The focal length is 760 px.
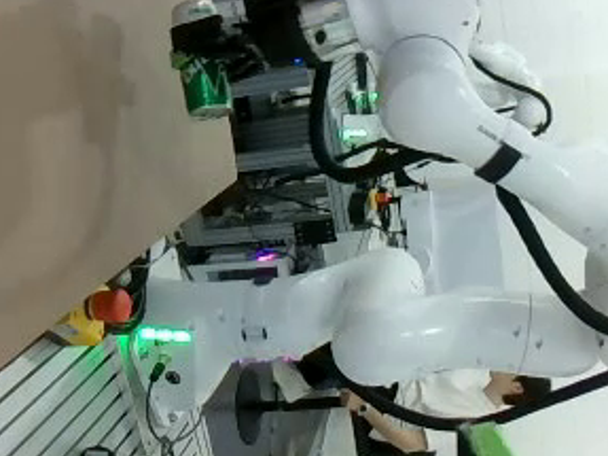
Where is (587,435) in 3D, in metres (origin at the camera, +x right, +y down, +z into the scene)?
(1.694, 1.206, 4.211)

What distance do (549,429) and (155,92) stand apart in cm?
410.1

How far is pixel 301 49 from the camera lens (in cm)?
77.8

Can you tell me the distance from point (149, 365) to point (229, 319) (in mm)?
135

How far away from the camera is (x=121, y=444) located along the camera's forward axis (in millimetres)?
1020

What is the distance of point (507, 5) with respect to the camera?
165.11 inches

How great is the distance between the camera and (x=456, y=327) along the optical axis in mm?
937

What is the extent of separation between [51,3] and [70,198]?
0.610 ft

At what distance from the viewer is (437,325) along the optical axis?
94.2 cm

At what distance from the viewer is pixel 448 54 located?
0.737 meters

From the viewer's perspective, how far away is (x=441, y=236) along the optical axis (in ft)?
9.186

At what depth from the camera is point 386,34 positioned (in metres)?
0.756

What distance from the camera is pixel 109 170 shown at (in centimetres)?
76.5

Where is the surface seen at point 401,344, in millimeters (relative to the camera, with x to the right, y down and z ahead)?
(123, 145, 944)

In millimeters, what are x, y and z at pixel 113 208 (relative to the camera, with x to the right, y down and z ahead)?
(-197, -20, 774)

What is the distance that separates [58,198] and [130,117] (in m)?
0.180

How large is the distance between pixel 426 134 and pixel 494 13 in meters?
3.808

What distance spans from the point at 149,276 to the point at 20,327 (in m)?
0.524
